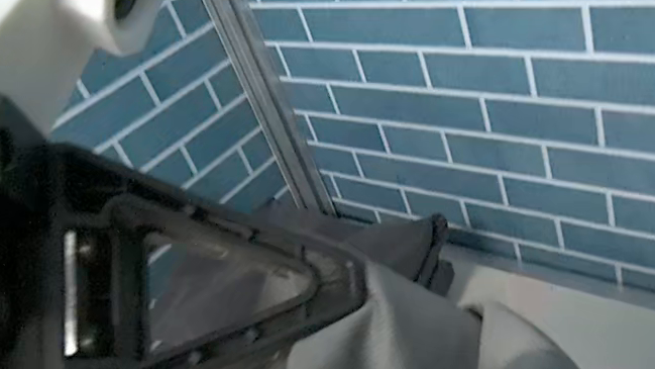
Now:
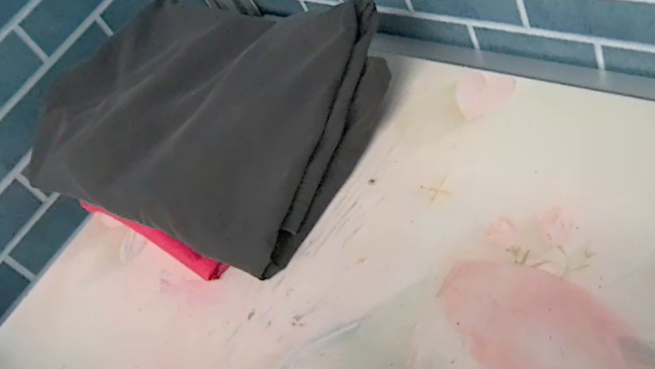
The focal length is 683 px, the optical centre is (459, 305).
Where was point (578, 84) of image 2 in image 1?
[600, 293]
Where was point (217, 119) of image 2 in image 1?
hidden
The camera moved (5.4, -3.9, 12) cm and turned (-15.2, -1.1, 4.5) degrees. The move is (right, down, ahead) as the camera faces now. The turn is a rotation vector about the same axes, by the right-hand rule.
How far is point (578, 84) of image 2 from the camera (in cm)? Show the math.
Match in image 1: (600, 293)
Lens distortion: small, but non-square pixels can throw off triangulation
Depth ≈ 52.7 cm
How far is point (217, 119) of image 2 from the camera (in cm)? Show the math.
Match in image 1: hidden, so can't triangulate
Depth ≈ 54.3 cm
